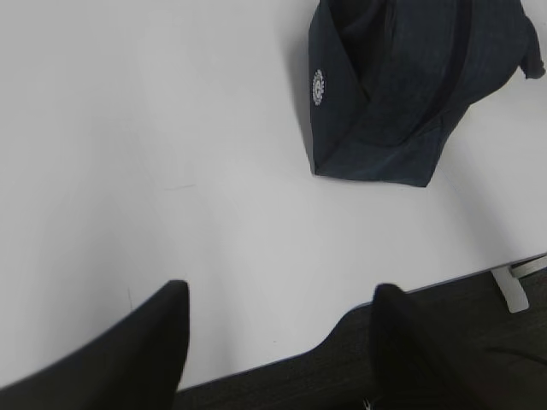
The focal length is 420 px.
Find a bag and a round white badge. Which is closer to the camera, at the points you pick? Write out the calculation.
Bag: at (399, 67), depth ≈ 30.6 cm
Round white badge: at (318, 84), depth ≈ 42.3 cm
Comparison: 30.6 < 42.3
Closer to the camera: bag
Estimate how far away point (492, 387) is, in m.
0.070
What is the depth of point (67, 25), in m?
0.535
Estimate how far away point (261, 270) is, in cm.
40.1
